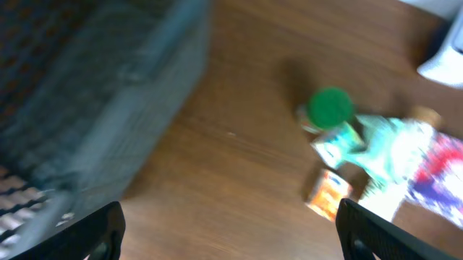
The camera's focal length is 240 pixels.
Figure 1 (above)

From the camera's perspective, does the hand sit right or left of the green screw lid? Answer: left
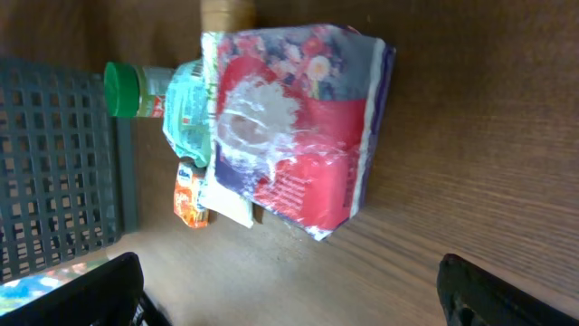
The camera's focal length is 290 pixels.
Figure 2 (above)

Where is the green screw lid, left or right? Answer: left
